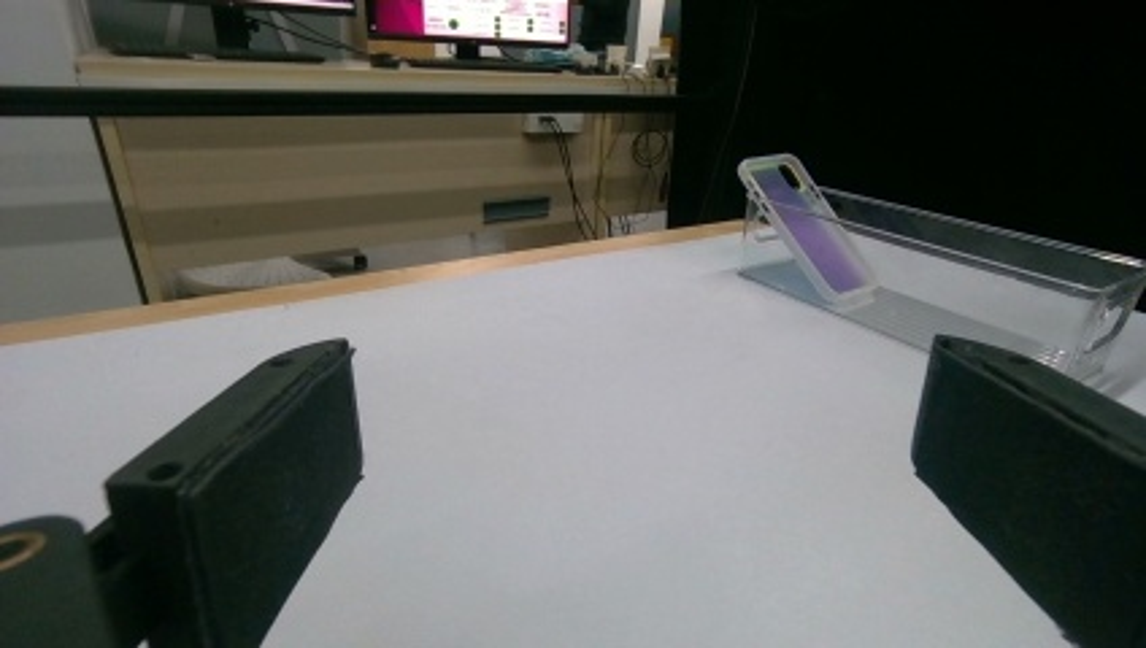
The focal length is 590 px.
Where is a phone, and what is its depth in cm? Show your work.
Position in the image: (785, 195)
Edge pixels: (758, 157), (862, 302)
Size in pixels = sqrt((862 - 758)^2 + (302 - 157)^2) = 178 px
Physical size: about 15.7 cm
Depth = focal length * physical size / size in pixels = 590 * 15.7 / 178 = 52.0 cm
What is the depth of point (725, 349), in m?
0.389
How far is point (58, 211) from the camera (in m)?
1.099
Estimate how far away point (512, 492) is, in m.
0.252
